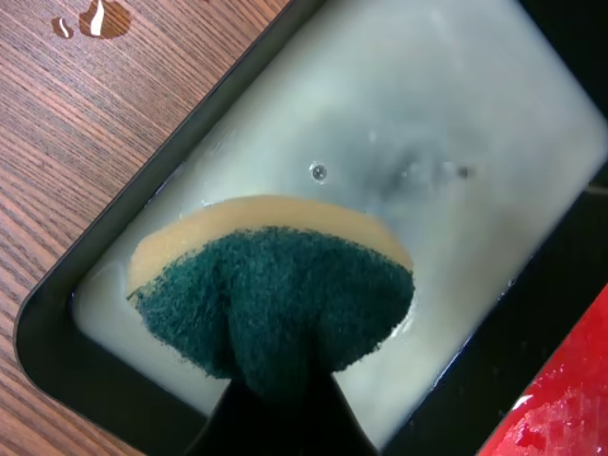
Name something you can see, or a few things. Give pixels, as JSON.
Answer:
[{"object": "sponge", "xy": [272, 298]}]

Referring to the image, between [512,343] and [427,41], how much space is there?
0.154m

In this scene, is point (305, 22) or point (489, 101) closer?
point (305, 22)

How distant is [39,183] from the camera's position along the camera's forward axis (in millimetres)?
162

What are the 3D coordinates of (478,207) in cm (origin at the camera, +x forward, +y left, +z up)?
(21.9, -9.1, 1.1)

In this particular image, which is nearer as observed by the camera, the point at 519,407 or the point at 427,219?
the point at 427,219

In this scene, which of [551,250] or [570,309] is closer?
[570,309]

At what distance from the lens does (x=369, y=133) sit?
0.648 feet

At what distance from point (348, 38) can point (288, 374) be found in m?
0.163

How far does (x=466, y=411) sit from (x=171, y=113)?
0.196 metres

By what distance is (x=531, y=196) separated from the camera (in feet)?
0.745

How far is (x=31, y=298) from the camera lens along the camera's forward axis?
0.416 feet

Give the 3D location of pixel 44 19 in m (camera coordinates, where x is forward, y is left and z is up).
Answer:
(0.157, 0.103, 0.083)

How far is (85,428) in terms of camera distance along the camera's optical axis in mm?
176

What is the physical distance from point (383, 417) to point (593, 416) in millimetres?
144

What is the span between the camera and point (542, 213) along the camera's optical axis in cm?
23.0

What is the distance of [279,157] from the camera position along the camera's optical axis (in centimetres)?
18.6

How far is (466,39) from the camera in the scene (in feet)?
0.678
